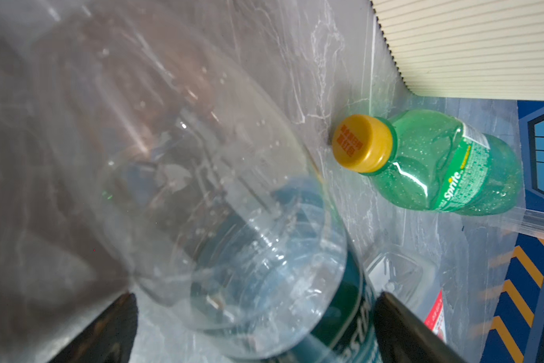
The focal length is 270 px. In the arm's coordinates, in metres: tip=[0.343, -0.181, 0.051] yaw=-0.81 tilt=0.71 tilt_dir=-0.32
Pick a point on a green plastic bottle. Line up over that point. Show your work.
Green plastic bottle: pixel (435, 166)
Where the gripper would land: (254, 311)
Offset right in the picture ≈ 0.122 m
Offset up in the picture ≈ 0.037 m
Picture right, in the arm's axes = (cos(yaw), sin(yaw)) = (cos(-0.81), sin(-0.81)) = (0.689, -0.724)
Picture up, in the arm's axes = (-sin(yaw), cos(yaw)) = (0.724, 0.689)
Move = offset right * picture right + offset up * picture up = 0.122 * (0.689, -0.724) + 0.037 * (0.724, 0.689) = (0.111, -0.063) m
Goal = tip + move = (0.343, -0.181) + (0.111, -0.063) = (0.454, -0.244) m
Distance to move = sqrt(0.111^2 + (-0.063)^2) = 0.128 m
Lined up already (within 0.02 m)? 0.128 >= 0.02, so no
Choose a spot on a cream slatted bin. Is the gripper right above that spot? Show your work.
Cream slatted bin: pixel (508, 8)
Where the gripper would land: (254, 311)
Offset right in the picture ≈ 0.118 m
Offset up in the picture ≈ 0.109 m
Picture right, in the arm's axes = (cos(yaw), sin(yaw)) = (cos(-0.81), sin(-0.81)) = (0.689, -0.724)
Picture up, in the arm's axes = (-sin(yaw), cos(yaw)) = (0.724, 0.689)
Move = offset right * picture right + offset up * picture up = 0.118 * (0.689, -0.724) + 0.109 * (0.724, 0.689) = (0.160, -0.010) m
Goal = tip + move = (0.343, -0.181) + (0.160, -0.010) = (0.503, -0.191) m
Distance to move = sqrt(0.160^2 + (-0.010)^2) = 0.160 m
Lined up (within 0.02 m)? 0.160 >= 0.02, so no
